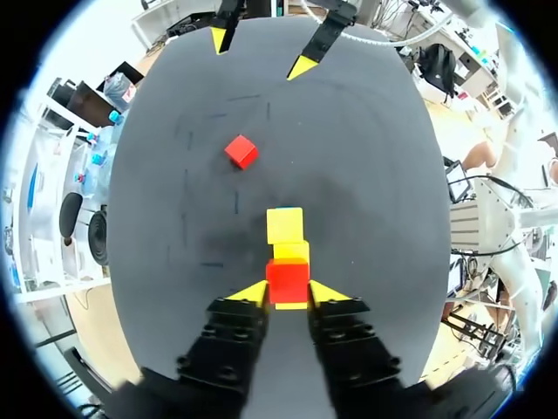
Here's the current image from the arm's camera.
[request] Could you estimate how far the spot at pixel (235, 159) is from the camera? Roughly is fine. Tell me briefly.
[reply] 22 centimetres, roughly.
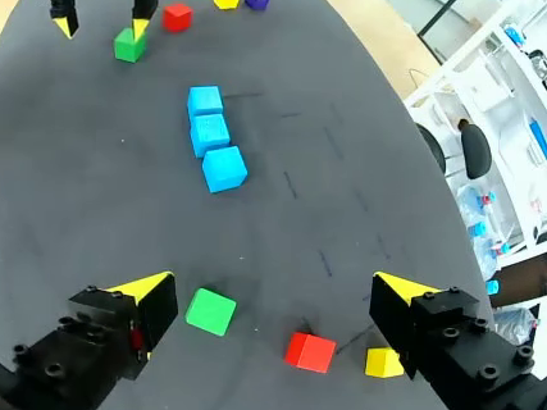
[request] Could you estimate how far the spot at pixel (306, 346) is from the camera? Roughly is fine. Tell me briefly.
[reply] 20 centimetres, roughly.
